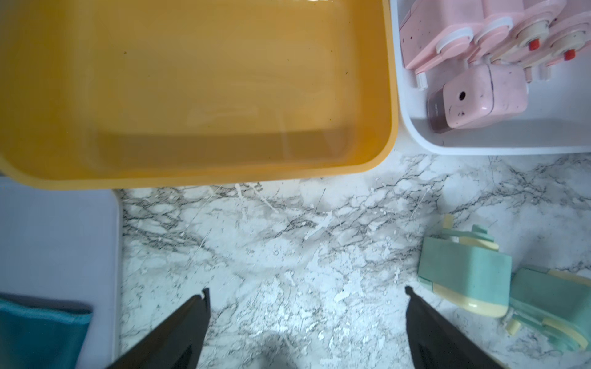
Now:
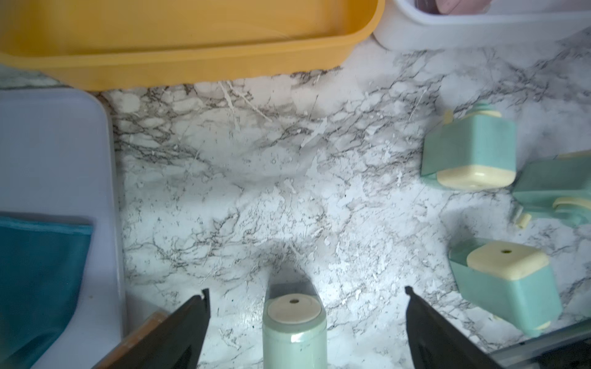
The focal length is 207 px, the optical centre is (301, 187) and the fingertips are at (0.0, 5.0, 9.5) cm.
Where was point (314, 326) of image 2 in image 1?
out of view
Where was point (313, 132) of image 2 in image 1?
[317, 225]
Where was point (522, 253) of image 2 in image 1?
out of view
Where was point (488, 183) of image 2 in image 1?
[481, 313]
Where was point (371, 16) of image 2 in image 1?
[381, 150]
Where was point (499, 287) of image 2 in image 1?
out of view
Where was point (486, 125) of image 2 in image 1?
[483, 259]
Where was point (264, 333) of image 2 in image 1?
out of view
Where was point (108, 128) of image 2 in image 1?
[118, 217]
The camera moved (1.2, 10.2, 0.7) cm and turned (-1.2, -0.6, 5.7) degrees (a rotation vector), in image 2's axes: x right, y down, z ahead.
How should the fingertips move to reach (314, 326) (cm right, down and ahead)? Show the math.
Same point in image 1: out of view, so can't triangulate
Estimated depth ≈ 15.8 cm
Right of the camera ≈ 1.0 cm
Down from the camera ≈ 9.9 cm
Offset = (right, down, depth) - fingertips = (1.0, 9.9, 15.8) - (0.0, 5.0, 9.5) = (1.0, 4.9, 6.3) cm
Between the fingers? no
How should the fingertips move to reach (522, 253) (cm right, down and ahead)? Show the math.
Same point in image 1: out of view, so can't triangulate
Estimated depth ≈ 20.9 cm
Right of the camera ≈ 22.4 cm
Down from the camera ≈ 6.2 cm
Offset = (right, down, depth) - fingertips = (22.4, 6.2, 20.9) - (0.0, 5.0, 9.5) = (22.4, 1.2, 11.4) cm
Between the fingers? no
